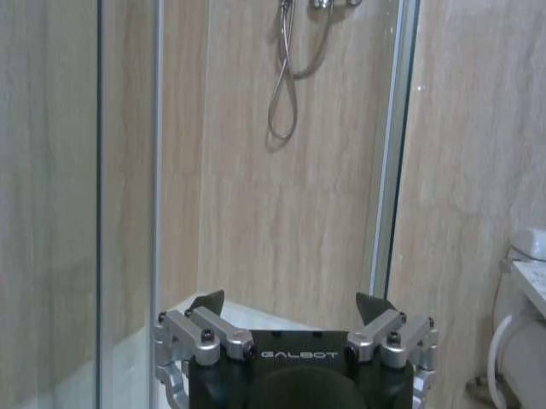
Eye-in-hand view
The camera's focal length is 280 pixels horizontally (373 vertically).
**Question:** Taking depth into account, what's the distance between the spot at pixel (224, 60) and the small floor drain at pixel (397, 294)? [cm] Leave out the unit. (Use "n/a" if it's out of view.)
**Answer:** n/a

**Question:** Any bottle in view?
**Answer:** No.

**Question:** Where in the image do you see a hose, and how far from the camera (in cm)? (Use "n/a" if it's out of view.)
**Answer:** (289, 76), 114.7 centimeters

